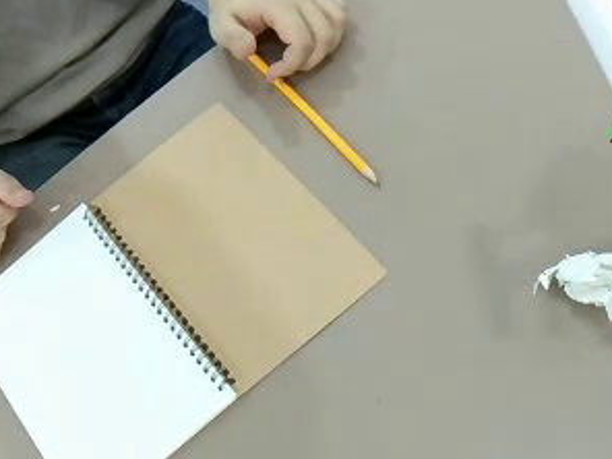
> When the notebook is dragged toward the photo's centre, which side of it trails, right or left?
Left
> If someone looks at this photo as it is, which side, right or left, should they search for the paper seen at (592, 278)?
Right
